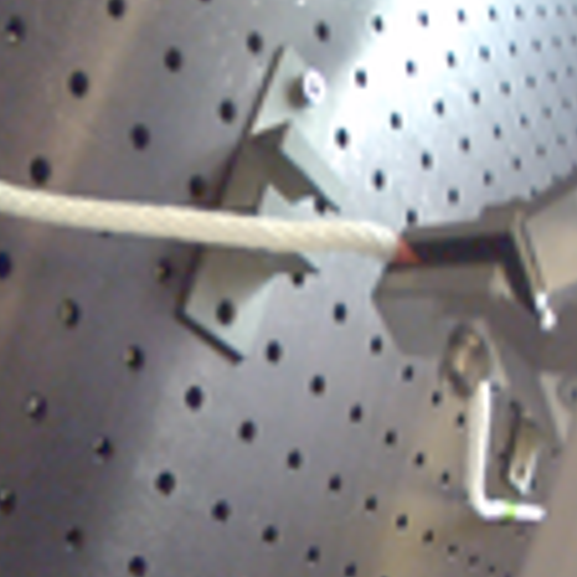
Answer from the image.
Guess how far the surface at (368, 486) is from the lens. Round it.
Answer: Looks like 9 in.
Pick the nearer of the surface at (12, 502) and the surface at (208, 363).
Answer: The surface at (12, 502) is closer.
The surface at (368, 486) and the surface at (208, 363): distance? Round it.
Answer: Around 4 in, point to point.
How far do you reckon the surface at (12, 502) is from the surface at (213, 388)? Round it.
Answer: They're about 3 in apart.
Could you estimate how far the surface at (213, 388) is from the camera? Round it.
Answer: About 7 in.
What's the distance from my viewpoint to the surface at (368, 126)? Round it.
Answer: Close to 9 in.
